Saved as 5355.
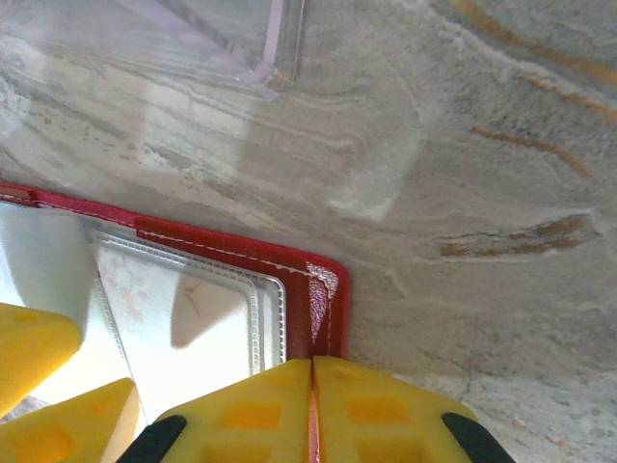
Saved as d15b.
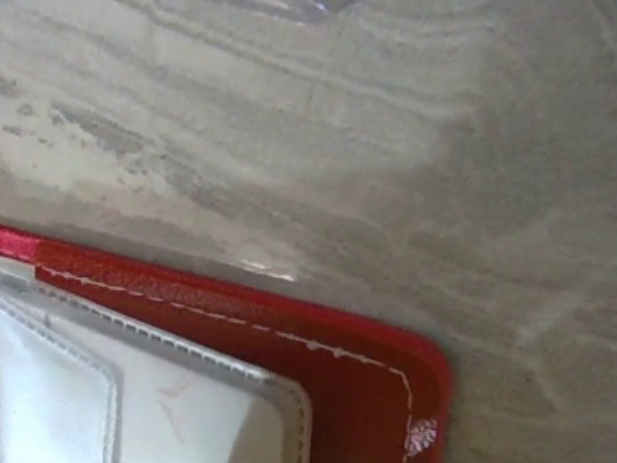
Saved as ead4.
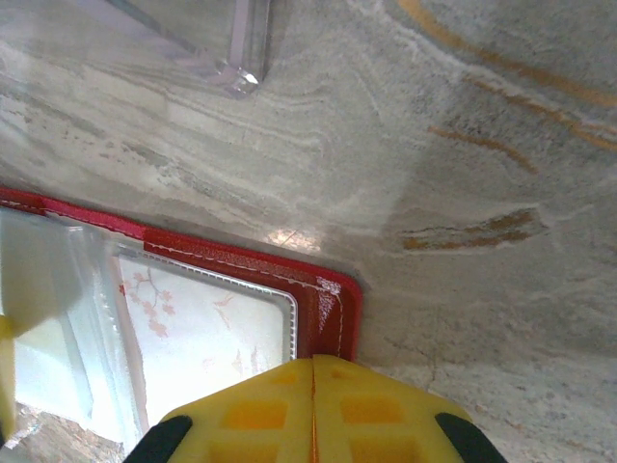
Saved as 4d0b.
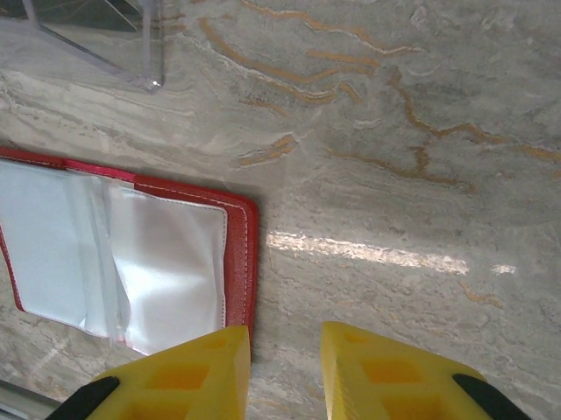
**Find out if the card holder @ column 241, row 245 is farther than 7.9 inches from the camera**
Nope

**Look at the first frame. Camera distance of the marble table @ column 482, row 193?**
The depth is 2.5 inches.

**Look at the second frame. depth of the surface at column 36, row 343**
Maybe 3.9 inches.

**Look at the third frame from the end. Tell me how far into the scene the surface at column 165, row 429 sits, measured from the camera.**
Approximately 3.6 inches.

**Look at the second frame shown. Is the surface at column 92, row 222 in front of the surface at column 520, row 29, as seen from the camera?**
Nope

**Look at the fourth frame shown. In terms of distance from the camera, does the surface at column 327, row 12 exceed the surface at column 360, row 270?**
Nope

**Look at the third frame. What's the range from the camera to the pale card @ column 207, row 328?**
4.0 inches, roughly.

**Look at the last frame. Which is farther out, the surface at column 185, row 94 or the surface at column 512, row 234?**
The surface at column 185, row 94 is further away.

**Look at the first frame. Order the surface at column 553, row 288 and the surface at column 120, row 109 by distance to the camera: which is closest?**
The nearer one is the surface at column 553, row 288.

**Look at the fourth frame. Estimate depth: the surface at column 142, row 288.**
Looks like 6.4 inches.

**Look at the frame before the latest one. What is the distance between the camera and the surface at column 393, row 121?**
About 2.6 inches.

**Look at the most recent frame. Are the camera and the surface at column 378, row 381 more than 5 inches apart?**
Nope

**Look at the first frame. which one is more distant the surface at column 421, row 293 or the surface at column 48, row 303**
the surface at column 48, row 303

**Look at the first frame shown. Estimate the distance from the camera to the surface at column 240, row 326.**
3.7 inches or so.

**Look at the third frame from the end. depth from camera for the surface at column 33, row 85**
Around 3.5 inches.

